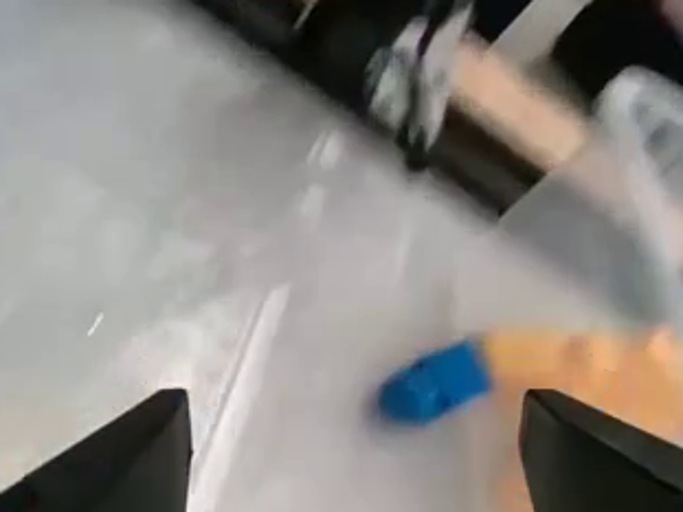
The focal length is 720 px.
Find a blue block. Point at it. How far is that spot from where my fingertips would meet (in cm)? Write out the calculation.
Where the fingertips would meet: at (357, 430), depth ≈ 10.9 cm
Blue block: at (442, 383), depth ≈ 36.8 cm
Ahead = object depth - fingertip depth = 36.8 - 10.9 = 25.9 cm
Right of the fingertips ≈ 6.9 cm
Down from the fingertips ≈ 2.0 cm
Total distance = sqrt(ahead^2 + right^2 + down^2) = sqrt(25.9^2 + 6.9^2 + 2.0^2) = 26.9 cm
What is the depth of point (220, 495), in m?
0.315
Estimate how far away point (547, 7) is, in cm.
272.1
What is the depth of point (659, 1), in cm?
240.8
